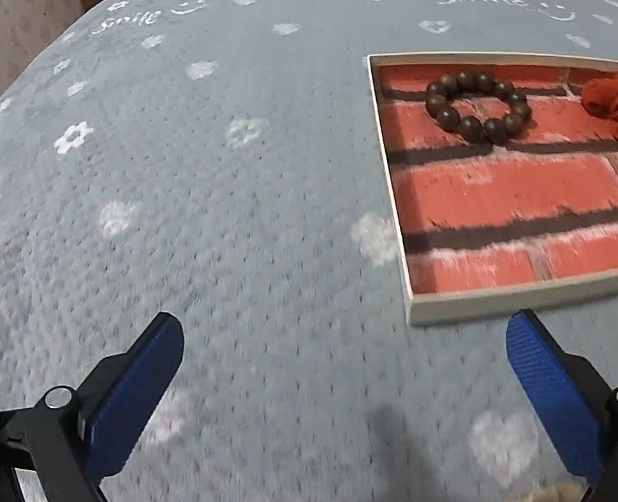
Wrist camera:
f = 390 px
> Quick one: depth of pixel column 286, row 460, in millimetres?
183mm
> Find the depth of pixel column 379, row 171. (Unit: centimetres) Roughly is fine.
28cm
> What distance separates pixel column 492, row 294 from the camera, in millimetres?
184mm
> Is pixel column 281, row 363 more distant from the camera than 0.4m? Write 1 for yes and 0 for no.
0
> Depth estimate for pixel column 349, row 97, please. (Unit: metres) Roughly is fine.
0.34m
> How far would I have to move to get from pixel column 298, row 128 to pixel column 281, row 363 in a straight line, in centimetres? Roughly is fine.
20cm
